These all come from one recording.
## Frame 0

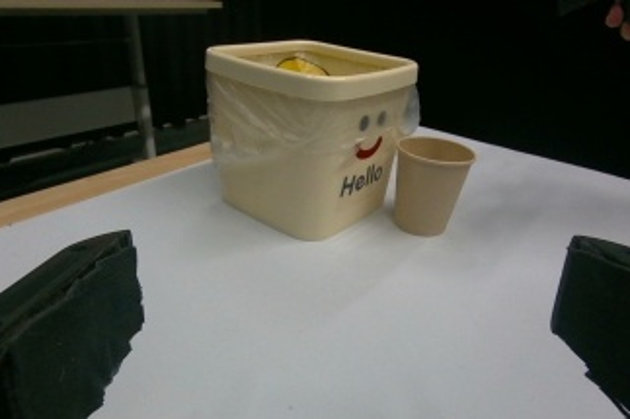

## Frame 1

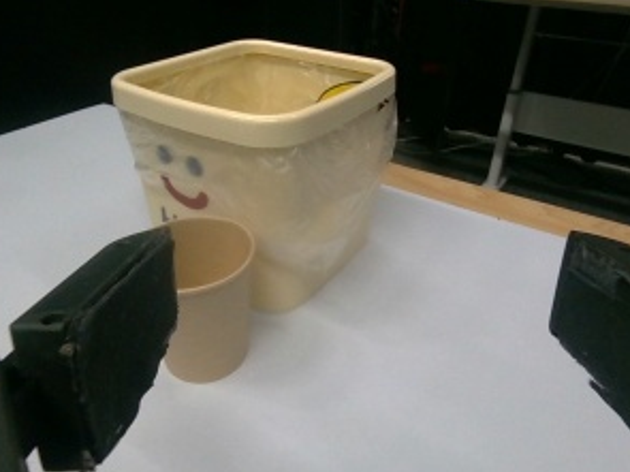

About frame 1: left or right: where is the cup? left
